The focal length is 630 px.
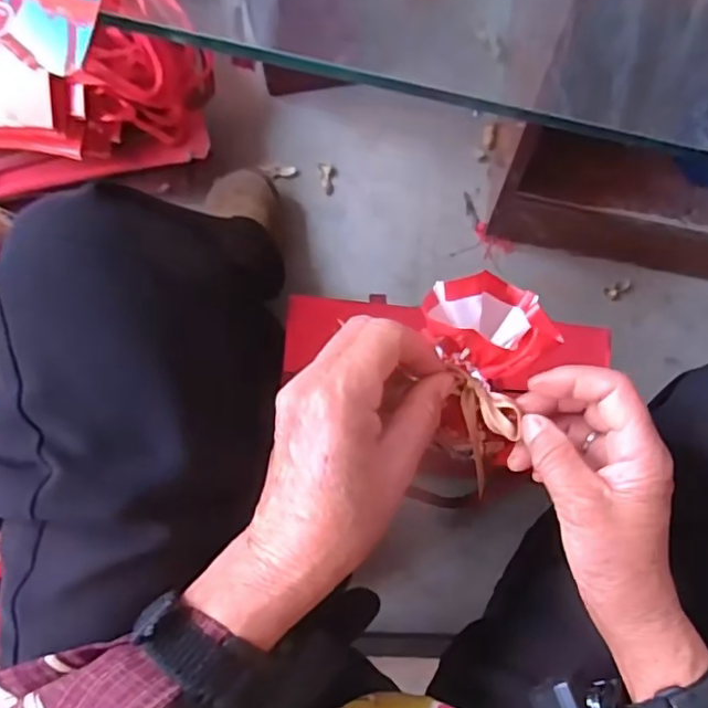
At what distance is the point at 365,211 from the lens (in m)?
0.834

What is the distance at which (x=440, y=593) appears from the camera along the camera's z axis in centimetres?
70.1

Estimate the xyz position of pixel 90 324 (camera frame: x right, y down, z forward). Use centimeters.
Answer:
(-10.5, -0.8, 30.0)

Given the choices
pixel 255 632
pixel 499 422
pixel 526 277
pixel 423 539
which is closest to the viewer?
pixel 255 632

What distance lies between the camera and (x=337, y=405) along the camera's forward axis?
0.275 meters

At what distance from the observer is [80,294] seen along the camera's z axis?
0.303 metres

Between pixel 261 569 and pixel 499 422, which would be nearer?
pixel 261 569

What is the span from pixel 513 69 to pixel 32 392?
2.344ft

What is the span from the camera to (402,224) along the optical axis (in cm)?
83.0

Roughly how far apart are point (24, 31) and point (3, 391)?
159mm

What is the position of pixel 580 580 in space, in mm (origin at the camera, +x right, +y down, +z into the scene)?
(113, 113, 282)

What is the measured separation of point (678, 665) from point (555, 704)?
0.068 m

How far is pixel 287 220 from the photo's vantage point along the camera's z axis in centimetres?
80.3

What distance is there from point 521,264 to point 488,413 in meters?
0.523

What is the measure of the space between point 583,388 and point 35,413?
244 millimetres

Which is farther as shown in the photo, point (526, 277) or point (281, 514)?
point (526, 277)

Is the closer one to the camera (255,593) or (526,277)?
(255,593)

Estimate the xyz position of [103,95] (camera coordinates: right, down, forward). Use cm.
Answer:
(-22.5, -23.6, 73.2)

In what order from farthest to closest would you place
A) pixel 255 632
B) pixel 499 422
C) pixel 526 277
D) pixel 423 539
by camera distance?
pixel 526 277, pixel 423 539, pixel 499 422, pixel 255 632

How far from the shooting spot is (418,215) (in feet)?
2.727

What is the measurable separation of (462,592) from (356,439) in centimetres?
49.9

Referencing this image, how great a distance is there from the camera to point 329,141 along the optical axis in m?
0.845

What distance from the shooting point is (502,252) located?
80.6 cm
